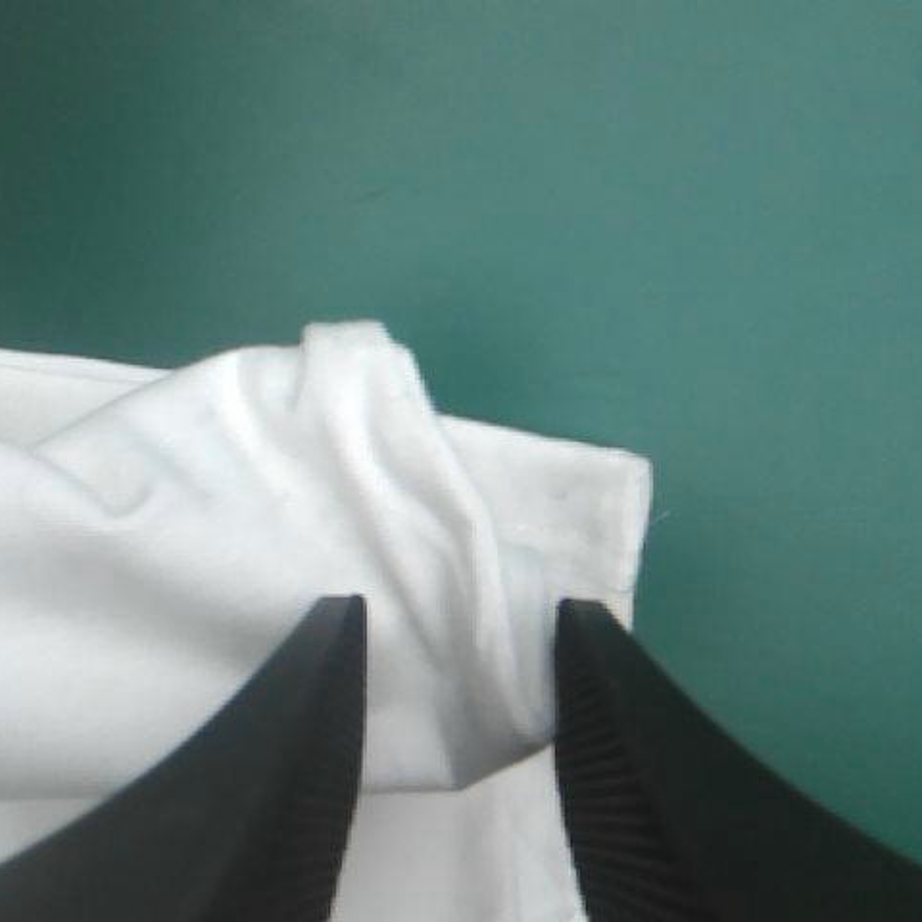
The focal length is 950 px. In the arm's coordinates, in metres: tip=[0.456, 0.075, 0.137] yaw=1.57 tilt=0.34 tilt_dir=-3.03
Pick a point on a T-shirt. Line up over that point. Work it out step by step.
T-shirt: at (31, 579)
Going straight down, the gripper lands at: (459, 666)
Error right in the image ≈ -0.056 m
Error up in the image ≈ 0.010 m
Image right, in the arm's axes = (cos(yaw), sin(yaw)) = (cos(1.57), sin(1.57)) = (0.001, 1.000)
Image up, in the arm's axes = (-sin(yaw), cos(yaw)) = (-1.000, 0.001)
Move = error right × image right + error up × image up = -0.056 × (0.001, 1.000) + 0.010 × (-1.000, 0.001) = (-0.010, -0.056) m
Target = tip + move = (0.456, 0.075) + (-0.010, -0.056) = (0.446, 0.019) m
Length of the move = √((-0.010)² + (-0.056)²) = 0.057 m
Lined up already (within 0.02 m)? 0.057 ≥ 0.02, so no
